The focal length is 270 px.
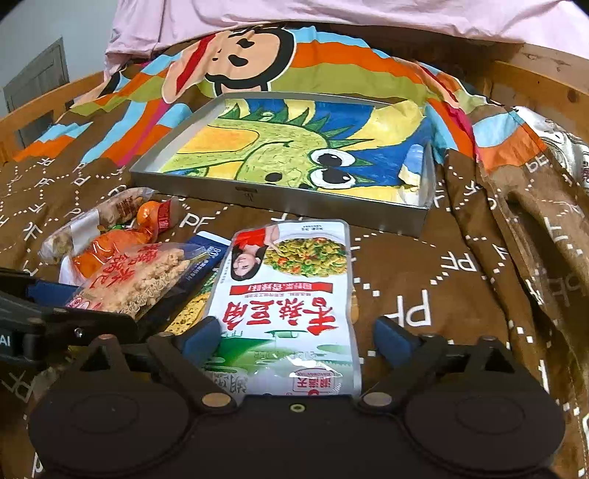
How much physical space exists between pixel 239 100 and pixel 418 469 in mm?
532

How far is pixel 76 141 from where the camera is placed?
361 mm

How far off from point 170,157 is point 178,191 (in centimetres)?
11.4

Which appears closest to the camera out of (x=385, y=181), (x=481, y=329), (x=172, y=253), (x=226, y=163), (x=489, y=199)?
(x=481, y=329)

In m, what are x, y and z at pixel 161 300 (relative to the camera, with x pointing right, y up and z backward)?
(-0.086, -0.029, -0.157)

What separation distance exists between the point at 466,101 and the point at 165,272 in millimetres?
557

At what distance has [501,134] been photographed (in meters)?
0.30

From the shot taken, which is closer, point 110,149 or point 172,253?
point 172,253

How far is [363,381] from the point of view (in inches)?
5.17

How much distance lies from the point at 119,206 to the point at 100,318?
194 millimetres

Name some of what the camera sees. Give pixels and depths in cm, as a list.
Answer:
- white pea-snack pouch (288,294): 17.0 cm
- blanket (202,213): 27.8 cm

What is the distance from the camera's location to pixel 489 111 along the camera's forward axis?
1.069 ft

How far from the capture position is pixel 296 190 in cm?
24.0

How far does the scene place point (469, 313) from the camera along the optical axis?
0.476 ft

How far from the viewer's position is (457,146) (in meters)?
0.29

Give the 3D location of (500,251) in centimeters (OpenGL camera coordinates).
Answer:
(16.3, 0.2, -17.7)

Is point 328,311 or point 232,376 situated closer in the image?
point 232,376

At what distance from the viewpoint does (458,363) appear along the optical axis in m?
0.07
